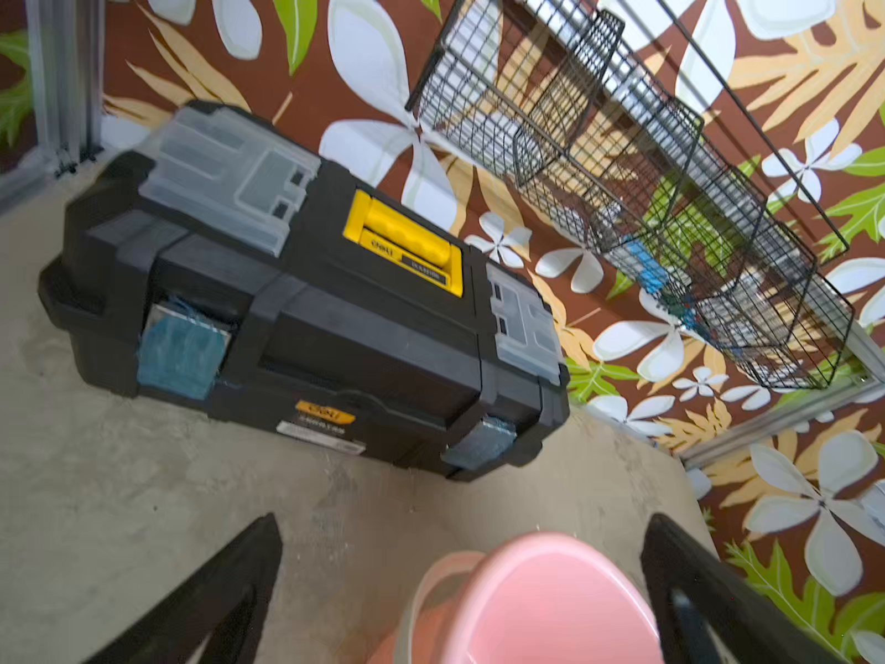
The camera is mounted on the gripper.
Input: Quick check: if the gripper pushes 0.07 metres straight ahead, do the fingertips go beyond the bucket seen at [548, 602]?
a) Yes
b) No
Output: b
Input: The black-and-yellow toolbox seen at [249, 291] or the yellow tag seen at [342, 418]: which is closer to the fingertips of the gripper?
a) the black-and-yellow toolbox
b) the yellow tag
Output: a
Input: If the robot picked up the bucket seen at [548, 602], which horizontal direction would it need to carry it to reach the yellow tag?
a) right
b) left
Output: b
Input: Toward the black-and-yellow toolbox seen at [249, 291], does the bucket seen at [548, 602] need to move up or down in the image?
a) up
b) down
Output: a
